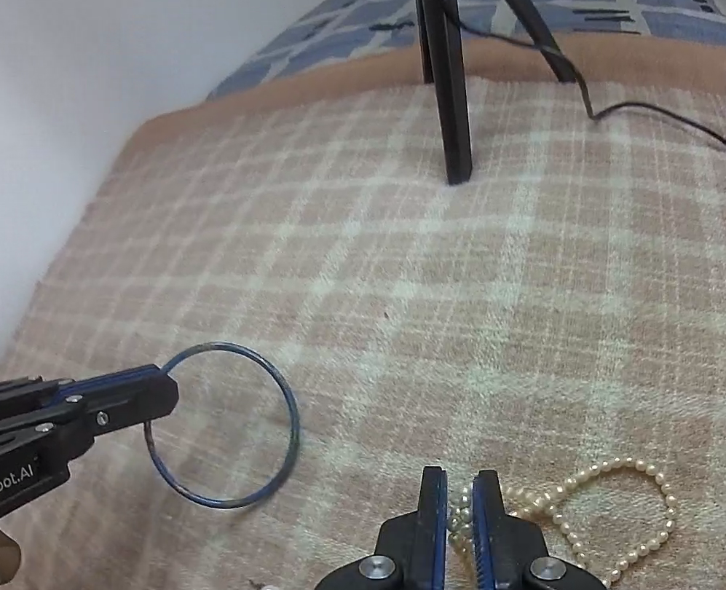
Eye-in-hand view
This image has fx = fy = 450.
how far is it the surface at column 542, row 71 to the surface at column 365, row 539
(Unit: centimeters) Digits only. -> 32
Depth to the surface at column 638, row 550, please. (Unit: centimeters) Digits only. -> 10
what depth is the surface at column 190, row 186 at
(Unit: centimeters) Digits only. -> 38
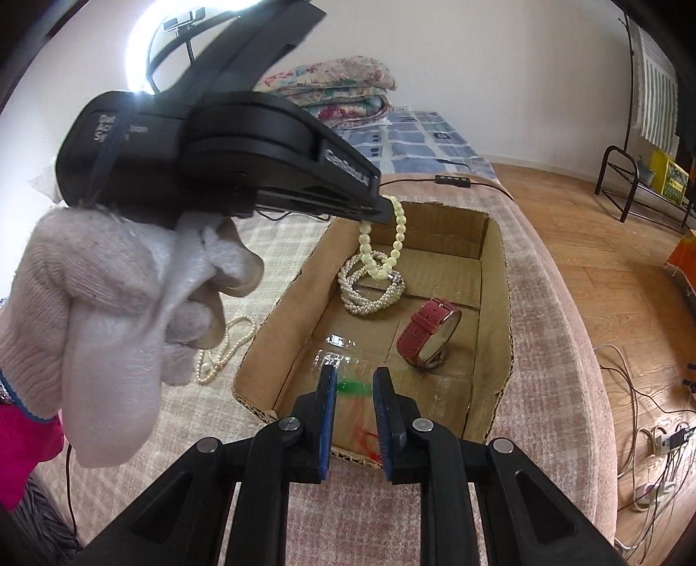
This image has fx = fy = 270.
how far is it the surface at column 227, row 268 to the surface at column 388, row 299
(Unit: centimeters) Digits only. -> 18
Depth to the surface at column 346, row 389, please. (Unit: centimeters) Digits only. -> 21
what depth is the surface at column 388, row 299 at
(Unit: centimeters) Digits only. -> 26
